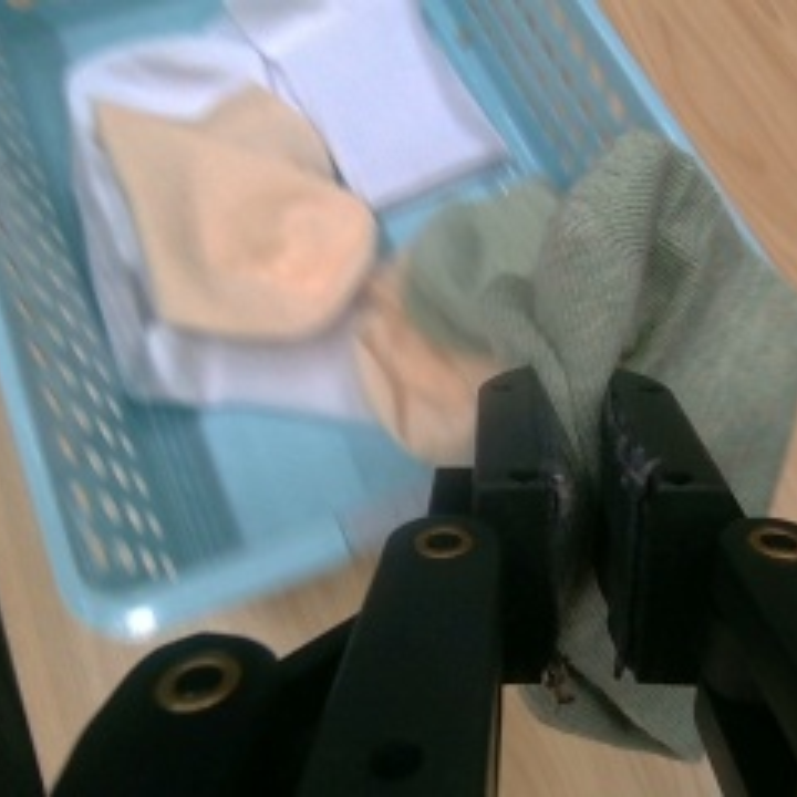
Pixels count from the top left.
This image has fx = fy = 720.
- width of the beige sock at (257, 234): 0.085 meters.
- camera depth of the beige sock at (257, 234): 0.276 meters.
